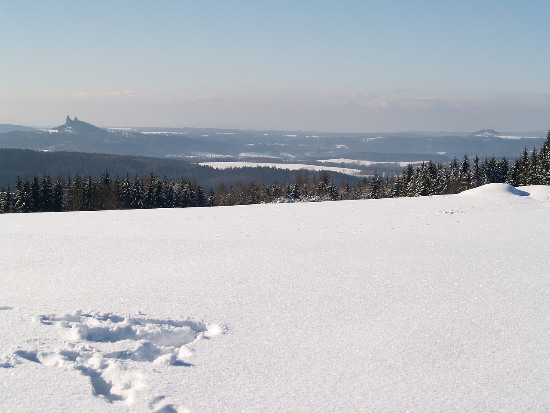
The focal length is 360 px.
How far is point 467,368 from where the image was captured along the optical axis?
11.0 feet

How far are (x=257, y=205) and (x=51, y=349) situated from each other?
15574 mm

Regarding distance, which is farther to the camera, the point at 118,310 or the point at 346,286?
the point at 346,286

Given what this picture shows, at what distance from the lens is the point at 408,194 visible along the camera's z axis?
158ft

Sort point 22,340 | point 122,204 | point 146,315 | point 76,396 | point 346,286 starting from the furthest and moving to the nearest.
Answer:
point 122,204 > point 346,286 > point 146,315 > point 22,340 > point 76,396

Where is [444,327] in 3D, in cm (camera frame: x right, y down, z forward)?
(193, 138, 412)

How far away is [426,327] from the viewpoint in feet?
13.5

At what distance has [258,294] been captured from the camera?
4891 millimetres

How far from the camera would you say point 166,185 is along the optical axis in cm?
4694

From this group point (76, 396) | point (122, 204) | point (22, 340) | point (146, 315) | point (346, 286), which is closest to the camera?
point (76, 396)

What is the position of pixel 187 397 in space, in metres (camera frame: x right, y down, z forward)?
(-0.68, 1.48, 2.81)

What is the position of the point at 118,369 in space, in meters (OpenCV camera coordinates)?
(-1.37, 1.42, 3.17)

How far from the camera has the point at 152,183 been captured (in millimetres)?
44094

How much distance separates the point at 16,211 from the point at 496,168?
190 ft

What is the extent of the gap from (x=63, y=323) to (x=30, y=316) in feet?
1.38

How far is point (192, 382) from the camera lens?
3016mm

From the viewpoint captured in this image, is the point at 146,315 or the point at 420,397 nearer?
the point at 420,397

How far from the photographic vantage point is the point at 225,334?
12.6 feet

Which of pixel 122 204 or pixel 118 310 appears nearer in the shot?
pixel 118 310

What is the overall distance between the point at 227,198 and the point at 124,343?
60133 mm

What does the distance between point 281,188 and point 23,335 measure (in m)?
60.0

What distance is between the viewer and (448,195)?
69.8 feet

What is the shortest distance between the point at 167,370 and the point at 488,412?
263 centimetres
